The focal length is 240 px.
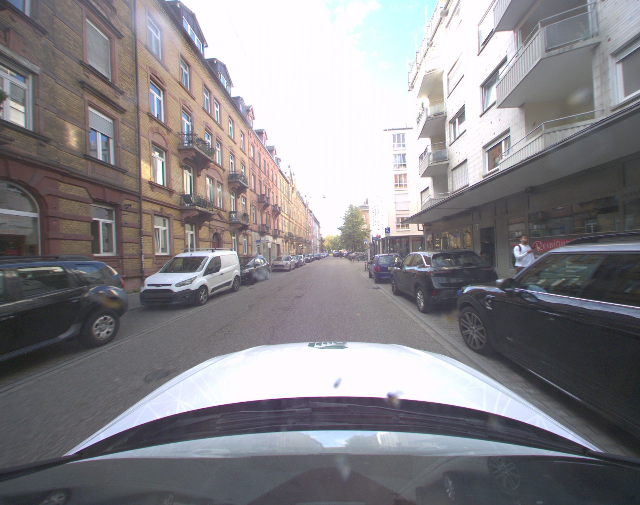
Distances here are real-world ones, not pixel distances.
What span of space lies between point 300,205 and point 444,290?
60246 mm

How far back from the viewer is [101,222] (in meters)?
9.73

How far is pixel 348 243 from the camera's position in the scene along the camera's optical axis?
5414 cm

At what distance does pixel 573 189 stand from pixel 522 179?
132 centimetres

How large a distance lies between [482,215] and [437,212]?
2.64m

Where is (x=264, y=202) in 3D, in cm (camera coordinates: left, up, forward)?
(719, 571, 2848)

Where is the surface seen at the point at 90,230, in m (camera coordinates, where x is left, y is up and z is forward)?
(8.79, 0.77, 8.99)

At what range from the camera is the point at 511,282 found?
8.89 ft

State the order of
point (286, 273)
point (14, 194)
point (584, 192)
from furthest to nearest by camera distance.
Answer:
point (286, 273) → point (14, 194) → point (584, 192)

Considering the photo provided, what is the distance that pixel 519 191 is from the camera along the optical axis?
9.25 m

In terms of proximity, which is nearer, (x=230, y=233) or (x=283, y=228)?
(x=230, y=233)

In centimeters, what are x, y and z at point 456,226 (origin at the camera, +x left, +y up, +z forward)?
(-788, 146, 1432)

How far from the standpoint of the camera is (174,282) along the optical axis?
7138mm

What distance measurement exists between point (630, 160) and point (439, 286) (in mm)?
5678

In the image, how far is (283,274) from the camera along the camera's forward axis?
62.3ft

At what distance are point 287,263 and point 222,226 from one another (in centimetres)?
627

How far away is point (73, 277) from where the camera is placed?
163 inches

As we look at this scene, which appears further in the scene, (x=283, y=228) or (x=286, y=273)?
(x=283, y=228)

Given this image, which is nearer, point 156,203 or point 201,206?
point 156,203

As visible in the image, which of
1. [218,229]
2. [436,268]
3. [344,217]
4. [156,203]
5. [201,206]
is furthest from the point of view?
[344,217]

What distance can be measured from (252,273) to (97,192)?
6901 mm

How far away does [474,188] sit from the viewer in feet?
29.7

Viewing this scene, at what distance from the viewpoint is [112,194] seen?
994 cm
